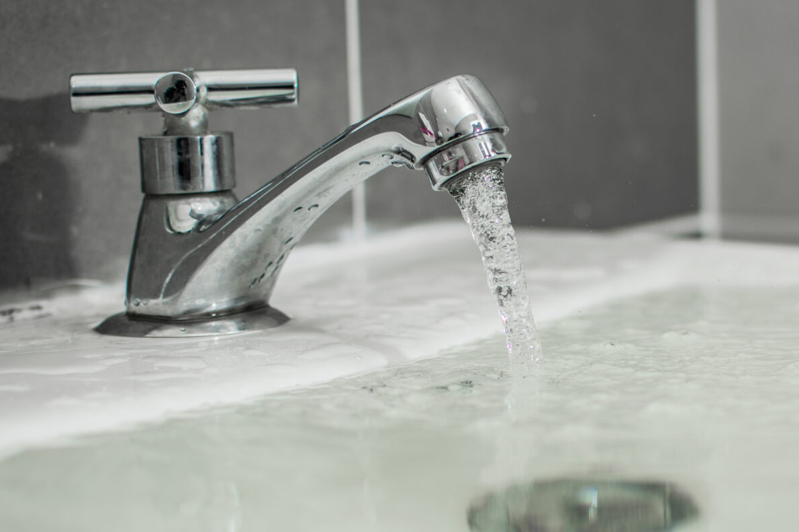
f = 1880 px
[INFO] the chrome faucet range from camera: 0.58 m.
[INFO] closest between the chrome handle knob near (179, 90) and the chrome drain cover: The chrome drain cover.
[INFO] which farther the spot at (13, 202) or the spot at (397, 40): The spot at (397, 40).
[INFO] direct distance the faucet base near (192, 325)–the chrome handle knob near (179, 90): 0.07 m.
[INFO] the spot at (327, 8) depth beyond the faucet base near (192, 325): 0.18 m.
